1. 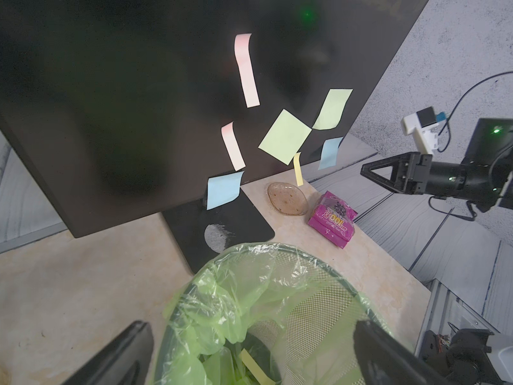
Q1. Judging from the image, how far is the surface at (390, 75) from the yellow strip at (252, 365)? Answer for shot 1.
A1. about 75.6 centimeters

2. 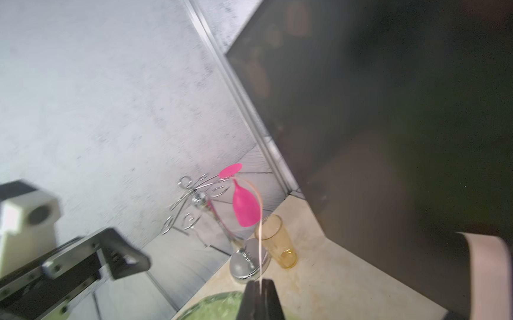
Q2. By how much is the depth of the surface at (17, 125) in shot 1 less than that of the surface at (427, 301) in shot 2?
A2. 17.6 centimeters

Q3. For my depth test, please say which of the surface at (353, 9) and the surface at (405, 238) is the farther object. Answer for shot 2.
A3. the surface at (405, 238)

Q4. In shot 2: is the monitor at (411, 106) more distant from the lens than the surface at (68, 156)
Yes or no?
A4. no

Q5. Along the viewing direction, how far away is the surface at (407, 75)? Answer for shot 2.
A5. about 10.9 centimeters

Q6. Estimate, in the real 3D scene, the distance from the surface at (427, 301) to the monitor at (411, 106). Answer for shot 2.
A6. about 40.6 centimeters

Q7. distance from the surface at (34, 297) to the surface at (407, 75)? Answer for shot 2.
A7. about 33.7 centimeters

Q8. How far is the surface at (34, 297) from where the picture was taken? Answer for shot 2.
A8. about 18.2 centimeters

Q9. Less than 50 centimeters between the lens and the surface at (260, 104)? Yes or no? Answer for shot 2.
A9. yes

